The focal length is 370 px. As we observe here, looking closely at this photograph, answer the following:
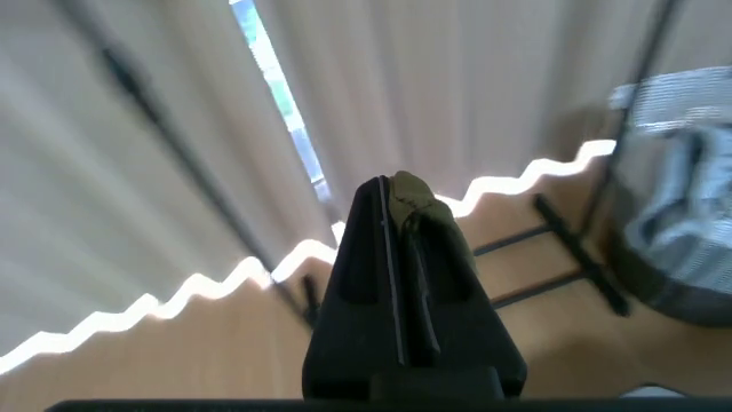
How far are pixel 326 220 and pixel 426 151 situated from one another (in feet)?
1.116

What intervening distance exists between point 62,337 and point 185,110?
37.02 inches

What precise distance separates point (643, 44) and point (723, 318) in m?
0.658

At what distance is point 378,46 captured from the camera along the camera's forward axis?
0.754m

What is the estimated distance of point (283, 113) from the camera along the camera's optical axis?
81.1cm

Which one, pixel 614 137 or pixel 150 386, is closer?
pixel 614 137

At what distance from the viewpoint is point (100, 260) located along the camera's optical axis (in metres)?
0.987

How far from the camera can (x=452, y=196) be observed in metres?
1.158

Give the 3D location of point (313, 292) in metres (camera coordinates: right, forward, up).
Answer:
(-0.139, 1.094, -0.260)

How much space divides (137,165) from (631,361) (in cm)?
118.5

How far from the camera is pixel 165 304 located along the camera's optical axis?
1163mm

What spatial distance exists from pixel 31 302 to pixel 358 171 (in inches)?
38.94

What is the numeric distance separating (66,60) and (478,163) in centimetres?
97.8

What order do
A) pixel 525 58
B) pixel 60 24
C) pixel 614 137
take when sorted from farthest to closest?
pixel 525 58, pixel 614 137, pixel 60 24

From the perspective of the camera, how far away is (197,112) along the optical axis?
77.9cm

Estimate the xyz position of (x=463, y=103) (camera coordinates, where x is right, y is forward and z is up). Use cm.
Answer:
(25.1, 90.7, 24.5)

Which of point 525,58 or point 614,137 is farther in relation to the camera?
point 525,58

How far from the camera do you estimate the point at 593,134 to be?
108.9 centimetres

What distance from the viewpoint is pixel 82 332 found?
1.165 m

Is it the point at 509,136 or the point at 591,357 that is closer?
the point at 591,357

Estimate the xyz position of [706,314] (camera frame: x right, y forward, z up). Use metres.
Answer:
(0.742, 0.786, -0.238)

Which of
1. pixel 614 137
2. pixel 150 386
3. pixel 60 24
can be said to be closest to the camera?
pixel 60 24

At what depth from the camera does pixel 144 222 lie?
95.4 centimetres
